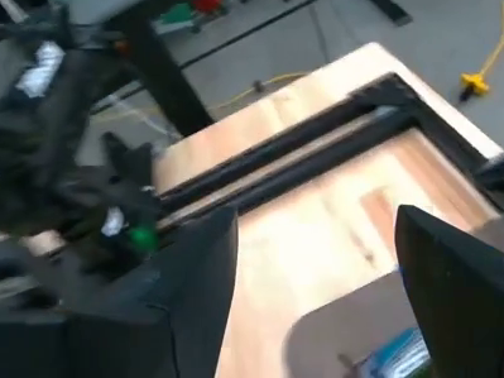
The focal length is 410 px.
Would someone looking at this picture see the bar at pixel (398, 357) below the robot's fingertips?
Yes
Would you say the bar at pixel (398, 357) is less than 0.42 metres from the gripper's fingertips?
Yes
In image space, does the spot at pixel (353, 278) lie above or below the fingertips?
Below
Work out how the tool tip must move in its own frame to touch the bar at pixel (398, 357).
Right 0.068 metres / down 0.165 metres / forward 0.109 metres
